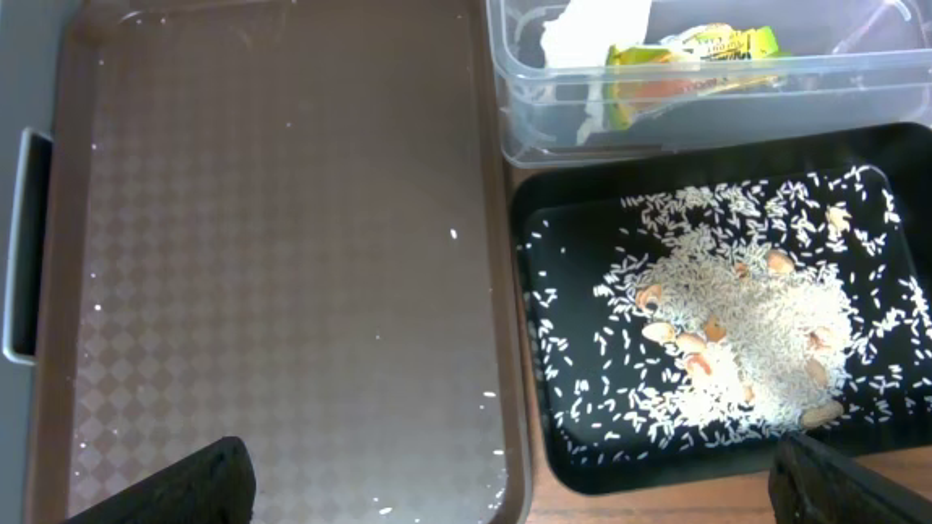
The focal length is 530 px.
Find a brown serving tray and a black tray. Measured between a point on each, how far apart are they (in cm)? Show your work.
Brown serving tray: pixel (281, 297), depth ~ 34.2 cm
Black tray: pixel (572, 197), depth ~ 34.5 cm
Gap across the image ~ 20.1 cm
Depth gap = 34.5 - 34.2 = 0.3 cm
Total distance = sqrt(gap across the image**2 + depth gap**2) = sqrt(20.1**2 + 0.3**2) = 20.1 cm
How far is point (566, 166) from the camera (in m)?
0.347
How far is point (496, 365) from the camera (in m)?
0.331
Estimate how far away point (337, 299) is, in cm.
34.1
